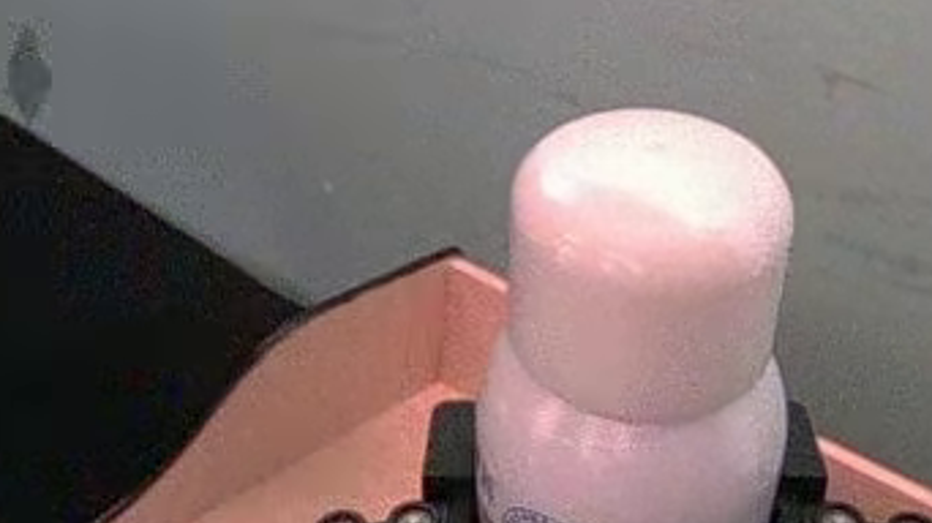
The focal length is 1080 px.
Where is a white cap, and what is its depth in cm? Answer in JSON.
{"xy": [649, 232], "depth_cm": 11.4}
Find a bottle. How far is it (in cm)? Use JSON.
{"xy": [633, 404], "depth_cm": 12.1}
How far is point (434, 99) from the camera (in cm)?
51.8
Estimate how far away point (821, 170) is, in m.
0.394
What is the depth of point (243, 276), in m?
0.640
